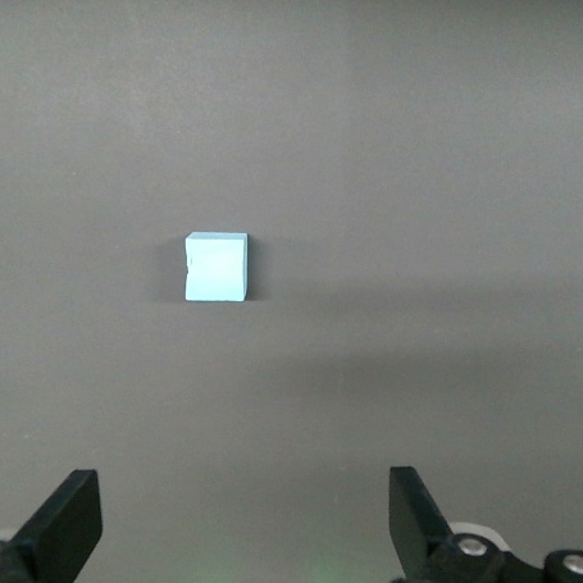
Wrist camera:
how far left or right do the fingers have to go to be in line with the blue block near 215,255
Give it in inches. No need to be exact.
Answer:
left 2 in
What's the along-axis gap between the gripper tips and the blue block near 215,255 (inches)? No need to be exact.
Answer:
13 in
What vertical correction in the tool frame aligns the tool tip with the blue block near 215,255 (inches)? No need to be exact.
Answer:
up 4 in
